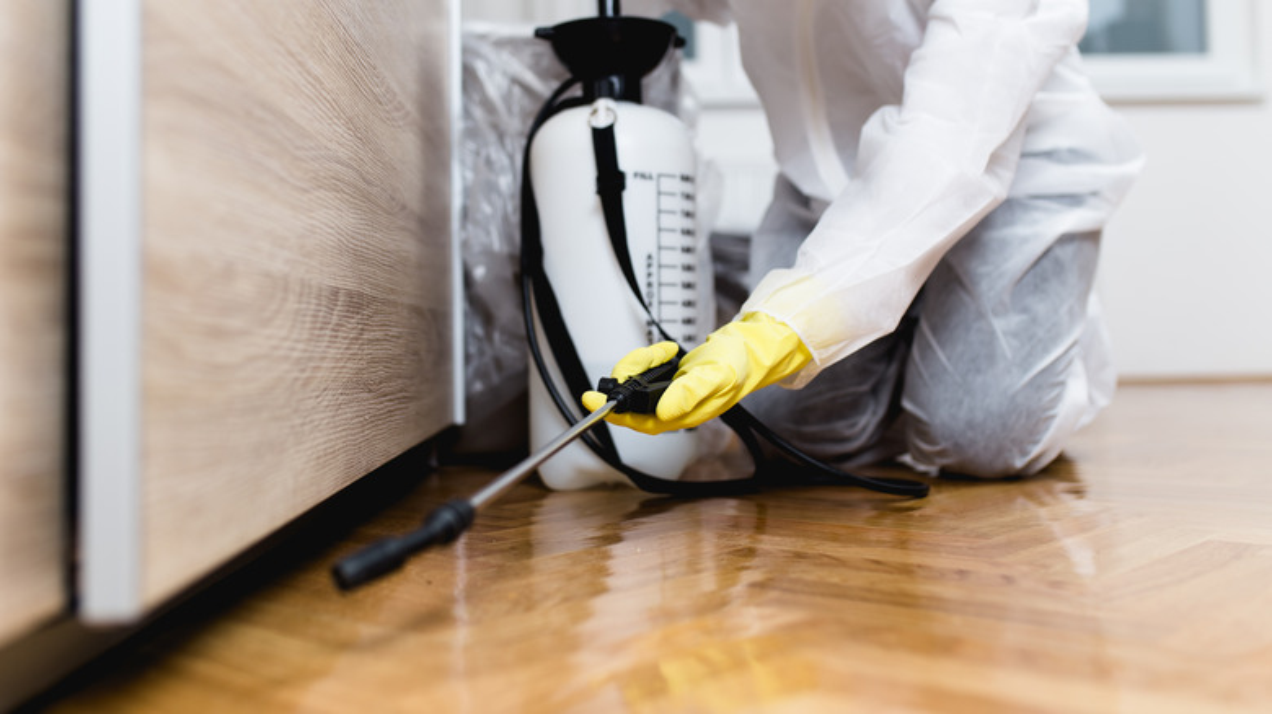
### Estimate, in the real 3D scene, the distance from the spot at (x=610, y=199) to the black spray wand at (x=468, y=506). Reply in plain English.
I'd say 56.4 centimeters.

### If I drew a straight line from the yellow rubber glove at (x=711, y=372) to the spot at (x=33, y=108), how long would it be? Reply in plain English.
Best guess: 57.1 centimeters.

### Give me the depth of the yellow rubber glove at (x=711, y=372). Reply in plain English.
That's 104.0 centimeters.

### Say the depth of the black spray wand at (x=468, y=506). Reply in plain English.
Looks like 79.0 centimeters.

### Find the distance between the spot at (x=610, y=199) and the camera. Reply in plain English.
Approximately 127.7 centimeters.

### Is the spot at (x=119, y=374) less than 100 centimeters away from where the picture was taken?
yes

